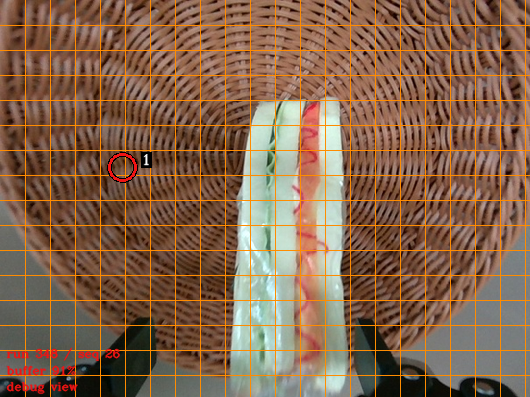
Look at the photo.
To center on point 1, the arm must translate left.
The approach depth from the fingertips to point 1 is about 7.8 centimeters.
